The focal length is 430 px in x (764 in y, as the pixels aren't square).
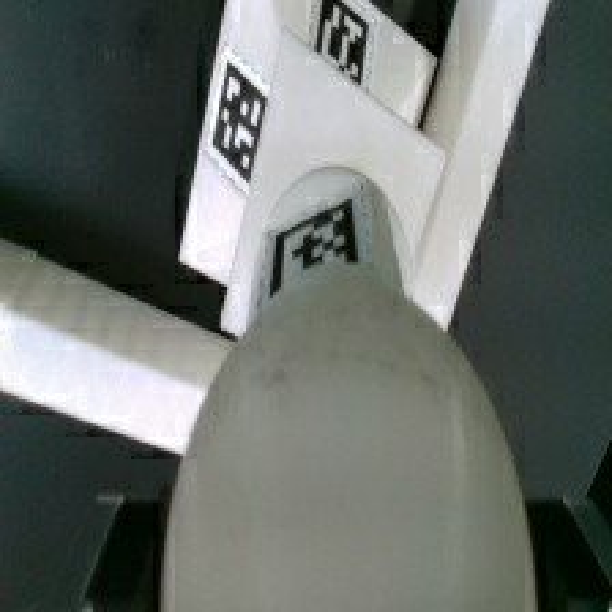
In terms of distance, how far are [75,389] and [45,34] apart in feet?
0.259

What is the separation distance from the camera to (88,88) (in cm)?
17.5

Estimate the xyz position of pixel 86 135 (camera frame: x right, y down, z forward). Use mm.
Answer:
(-93, -39, 179)

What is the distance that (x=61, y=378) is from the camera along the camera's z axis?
17.1 cm

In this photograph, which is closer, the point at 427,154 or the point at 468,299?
the point at 427,154

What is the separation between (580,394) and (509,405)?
0.152 feet

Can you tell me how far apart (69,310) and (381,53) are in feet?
0.466

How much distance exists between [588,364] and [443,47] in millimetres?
148

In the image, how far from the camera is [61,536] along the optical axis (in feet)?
0.739

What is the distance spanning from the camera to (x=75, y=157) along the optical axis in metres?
0.180

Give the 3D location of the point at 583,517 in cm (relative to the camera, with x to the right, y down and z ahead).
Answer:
(5.4, 2.4, 8.6)

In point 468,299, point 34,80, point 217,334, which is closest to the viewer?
point 34,80

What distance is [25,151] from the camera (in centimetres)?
17.7

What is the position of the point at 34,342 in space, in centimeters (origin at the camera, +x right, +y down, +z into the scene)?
(-10.6, 0.9, 16.6)

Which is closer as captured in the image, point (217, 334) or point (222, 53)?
point (222, 53)

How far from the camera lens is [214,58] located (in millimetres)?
180

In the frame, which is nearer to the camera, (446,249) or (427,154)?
(427,154)

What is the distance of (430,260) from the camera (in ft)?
0.610

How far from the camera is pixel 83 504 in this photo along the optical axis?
0.223m

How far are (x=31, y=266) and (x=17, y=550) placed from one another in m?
0.097

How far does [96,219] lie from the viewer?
18.8 cm

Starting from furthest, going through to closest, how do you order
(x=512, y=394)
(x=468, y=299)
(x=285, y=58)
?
1. (x=512, y=394)
2. (x=468, y=299)
3. (x=285, y=58)

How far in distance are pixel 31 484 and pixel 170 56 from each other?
5.54 inches
